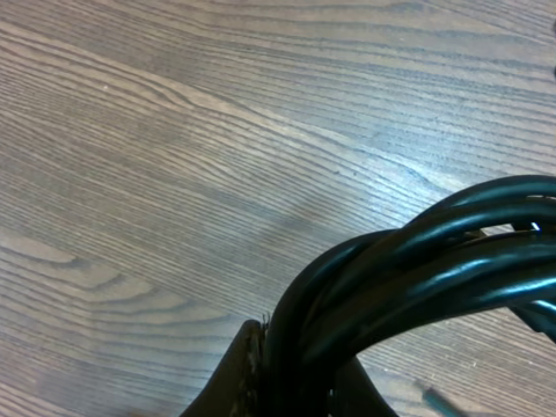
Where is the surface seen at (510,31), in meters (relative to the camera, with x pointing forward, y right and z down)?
(0.285, 0.183, -0.139)

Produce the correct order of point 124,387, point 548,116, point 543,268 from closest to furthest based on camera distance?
1. point 543,268
2. point 548,116
3. point 124,387

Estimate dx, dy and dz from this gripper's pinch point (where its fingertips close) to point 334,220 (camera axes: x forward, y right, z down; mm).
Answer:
(202, 41, -24)

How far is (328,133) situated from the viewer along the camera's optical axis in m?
0.297

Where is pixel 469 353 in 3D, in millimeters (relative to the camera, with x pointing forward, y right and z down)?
(288, 151, 115)

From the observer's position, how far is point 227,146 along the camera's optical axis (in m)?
0.304

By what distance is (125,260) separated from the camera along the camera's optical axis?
31.2 centimetres

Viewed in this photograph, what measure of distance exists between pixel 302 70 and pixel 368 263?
0.822ft

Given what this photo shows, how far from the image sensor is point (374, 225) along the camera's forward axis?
0.294m

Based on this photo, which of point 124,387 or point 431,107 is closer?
point 431,107

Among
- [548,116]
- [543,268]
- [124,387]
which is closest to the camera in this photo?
[543,268]

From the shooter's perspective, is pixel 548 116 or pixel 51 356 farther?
pixel 51 356

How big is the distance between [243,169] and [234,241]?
0.190 ft

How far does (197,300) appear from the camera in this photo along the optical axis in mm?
307

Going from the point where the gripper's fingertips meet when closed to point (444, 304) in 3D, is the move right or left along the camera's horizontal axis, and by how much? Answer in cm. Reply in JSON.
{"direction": "right", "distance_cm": 2.8}

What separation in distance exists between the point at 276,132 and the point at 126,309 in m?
0.188

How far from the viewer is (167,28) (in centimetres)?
30.8

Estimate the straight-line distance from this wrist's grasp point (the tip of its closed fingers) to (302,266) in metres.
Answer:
0.205

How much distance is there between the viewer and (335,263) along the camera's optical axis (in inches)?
3.36

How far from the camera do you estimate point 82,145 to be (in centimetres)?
31.5

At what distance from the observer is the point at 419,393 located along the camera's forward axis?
29.2cm

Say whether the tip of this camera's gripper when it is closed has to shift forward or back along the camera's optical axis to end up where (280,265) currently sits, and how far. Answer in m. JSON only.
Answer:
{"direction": "forward", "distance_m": 0.206}

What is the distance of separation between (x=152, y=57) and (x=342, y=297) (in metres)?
0.292

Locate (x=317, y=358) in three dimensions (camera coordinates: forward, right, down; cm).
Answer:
(7.3, 0.8, 2.9)

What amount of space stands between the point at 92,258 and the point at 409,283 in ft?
0.989

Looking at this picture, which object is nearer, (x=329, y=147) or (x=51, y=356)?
(x=329, y=147)

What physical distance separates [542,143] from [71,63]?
15.13 inches
